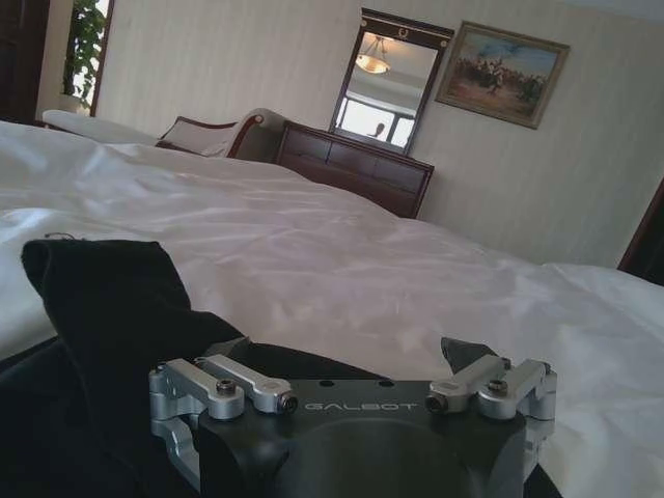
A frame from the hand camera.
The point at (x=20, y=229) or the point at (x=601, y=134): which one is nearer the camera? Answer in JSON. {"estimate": "point at (x=20, y=229)"}
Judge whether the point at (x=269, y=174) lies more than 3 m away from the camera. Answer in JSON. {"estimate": false}
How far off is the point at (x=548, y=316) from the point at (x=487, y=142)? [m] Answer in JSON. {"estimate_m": 2.89}
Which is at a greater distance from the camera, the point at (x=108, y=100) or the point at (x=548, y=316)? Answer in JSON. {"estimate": "point at (x=108, y=100)"}
